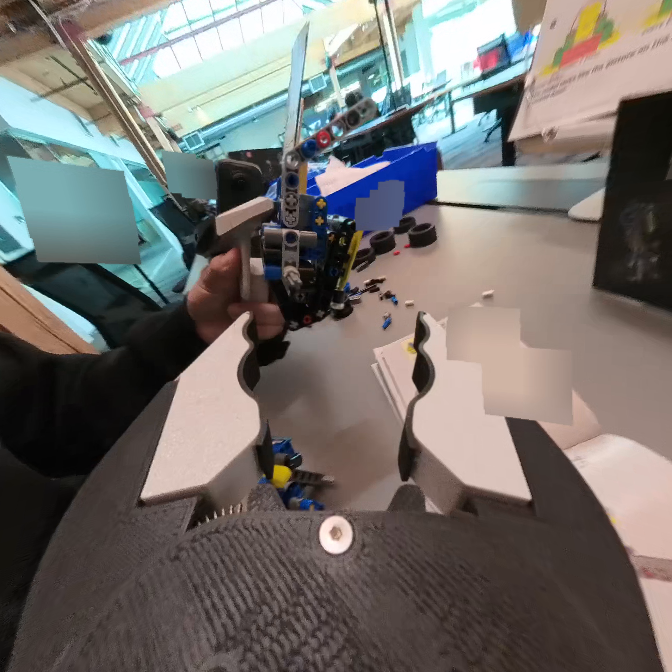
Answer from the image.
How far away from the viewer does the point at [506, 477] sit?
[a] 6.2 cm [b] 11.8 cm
a

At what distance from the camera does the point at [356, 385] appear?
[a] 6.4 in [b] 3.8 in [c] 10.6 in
c

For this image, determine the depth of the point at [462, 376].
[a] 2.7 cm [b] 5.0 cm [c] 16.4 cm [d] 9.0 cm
d

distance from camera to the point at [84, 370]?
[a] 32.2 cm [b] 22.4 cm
a

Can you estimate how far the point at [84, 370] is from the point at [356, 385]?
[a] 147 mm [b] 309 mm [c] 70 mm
b

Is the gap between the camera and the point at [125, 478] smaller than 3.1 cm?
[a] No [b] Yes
a

